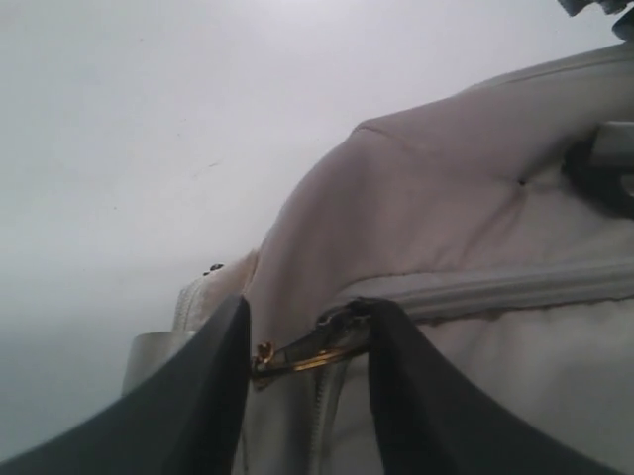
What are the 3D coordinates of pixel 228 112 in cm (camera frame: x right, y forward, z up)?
(-6.7, 37.8, 8.1)

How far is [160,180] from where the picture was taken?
1.158 ft

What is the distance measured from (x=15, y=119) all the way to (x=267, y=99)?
0.190 meters

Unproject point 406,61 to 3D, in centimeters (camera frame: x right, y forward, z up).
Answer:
(7.5, 40.5, 12.8)

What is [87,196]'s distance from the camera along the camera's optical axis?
0.347m

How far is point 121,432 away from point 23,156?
1.162 ft

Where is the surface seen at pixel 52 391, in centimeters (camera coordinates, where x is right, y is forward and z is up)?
(-15.7, 29.5, -10.5)

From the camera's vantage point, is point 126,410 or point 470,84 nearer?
point 126,410

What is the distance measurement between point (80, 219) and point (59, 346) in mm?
86

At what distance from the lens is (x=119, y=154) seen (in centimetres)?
36.1

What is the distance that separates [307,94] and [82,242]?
7.77 inches

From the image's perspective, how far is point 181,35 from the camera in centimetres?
40.9

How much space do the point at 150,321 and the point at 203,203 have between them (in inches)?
3.42

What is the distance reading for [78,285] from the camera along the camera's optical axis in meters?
0.321

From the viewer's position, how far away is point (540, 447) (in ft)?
0.210

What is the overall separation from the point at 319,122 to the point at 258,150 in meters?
0.053

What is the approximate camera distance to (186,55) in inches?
15.76

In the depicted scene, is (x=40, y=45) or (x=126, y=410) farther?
(x=40, y=45)

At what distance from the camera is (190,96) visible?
1.260ft

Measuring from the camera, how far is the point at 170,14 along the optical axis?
0.417 m

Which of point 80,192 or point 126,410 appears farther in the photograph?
point 80,192
